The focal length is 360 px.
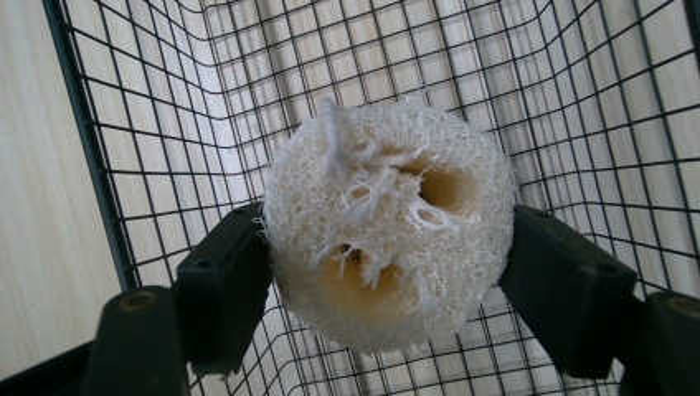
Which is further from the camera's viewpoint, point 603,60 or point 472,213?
point 603,60

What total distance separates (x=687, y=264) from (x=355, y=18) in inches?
6.88

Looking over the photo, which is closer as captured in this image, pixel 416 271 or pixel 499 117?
pixel 416 271

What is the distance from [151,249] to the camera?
0.181 meters

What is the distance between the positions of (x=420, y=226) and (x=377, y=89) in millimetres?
107

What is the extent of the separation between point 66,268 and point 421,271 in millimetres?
201

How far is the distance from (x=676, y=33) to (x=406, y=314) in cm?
16.5

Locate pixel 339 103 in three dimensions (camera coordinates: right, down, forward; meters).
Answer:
(-0.005, -0.043, 0.163)

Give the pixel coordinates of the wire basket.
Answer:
[124, 124]

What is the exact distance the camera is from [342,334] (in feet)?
0.248

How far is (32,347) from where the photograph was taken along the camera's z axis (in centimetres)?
19.3

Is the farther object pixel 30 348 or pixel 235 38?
pixel 30 348

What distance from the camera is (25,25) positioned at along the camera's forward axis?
183mm

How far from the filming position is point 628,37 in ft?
0.473

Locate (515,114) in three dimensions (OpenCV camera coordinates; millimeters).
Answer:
(71, -36, 153)

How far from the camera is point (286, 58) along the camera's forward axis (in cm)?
16.6

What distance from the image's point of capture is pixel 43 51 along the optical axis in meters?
0.182

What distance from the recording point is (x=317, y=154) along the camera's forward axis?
2.51 inches
